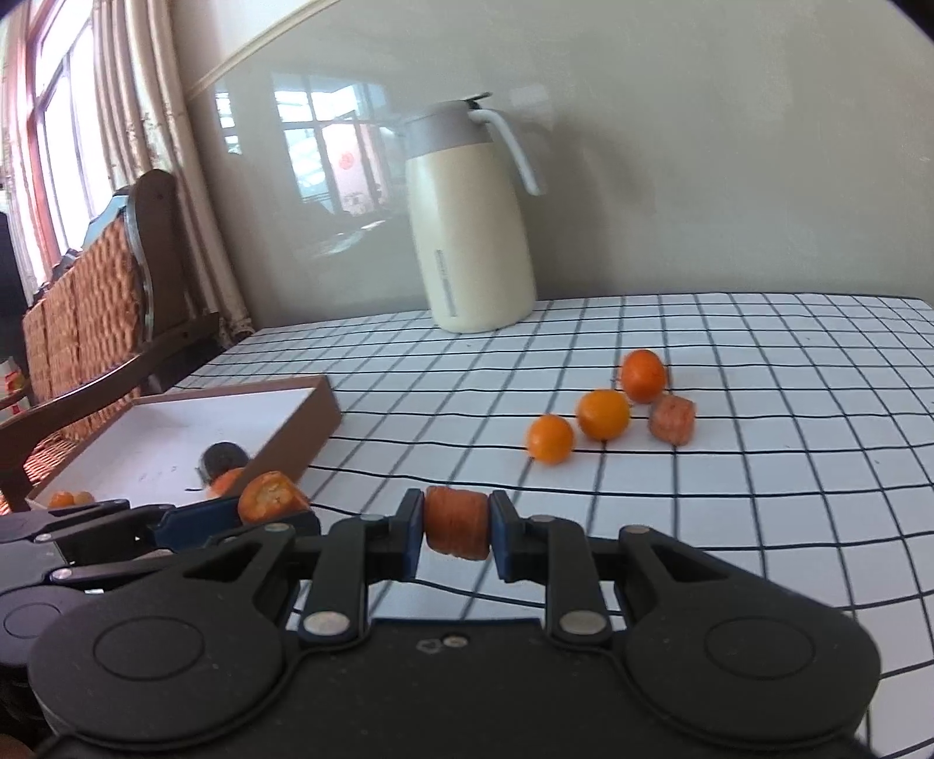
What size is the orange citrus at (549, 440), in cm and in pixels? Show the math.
Real span ≈ 3.0 cm
Endpoints: (546, 463), (554, 414)
Apparent span = √((554 − 546)² + (463 − 414)²) = 50 px
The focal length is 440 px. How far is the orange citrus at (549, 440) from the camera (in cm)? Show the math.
Distance = focal length × real span / apparent span = 440 × 3.0 / 50 = 26.4 cm
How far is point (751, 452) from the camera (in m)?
0.229
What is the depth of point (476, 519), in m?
0.121
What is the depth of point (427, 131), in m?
0.414
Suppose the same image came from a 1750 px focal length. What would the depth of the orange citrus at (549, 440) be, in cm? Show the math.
Distance = focal length × real span / apparent span = 1750 × 3.0 / 50 = 105.0 cm
